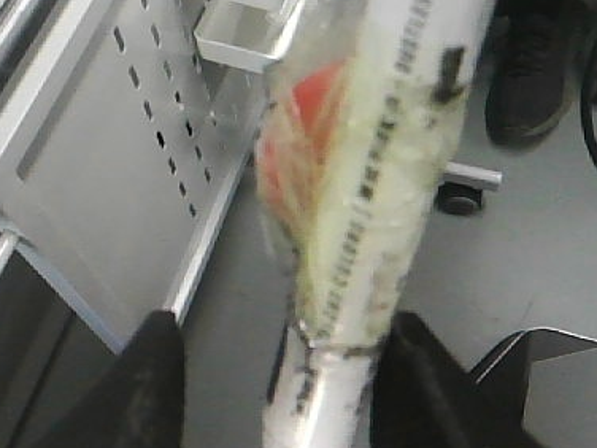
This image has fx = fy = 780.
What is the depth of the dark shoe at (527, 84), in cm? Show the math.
Actual size ≈ 19.2 cm
Opposite edges: (523, 142), (532, 15)
Size in pixels = sqrt((532 - 523)^2 + (142 - 15)^2) = 127 px
Distance = focal length * actual size / size in pixels = 780 * 19.2 / 127 = 117.9 cm
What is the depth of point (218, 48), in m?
0.650
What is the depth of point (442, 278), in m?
1.156
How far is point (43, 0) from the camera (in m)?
0.412
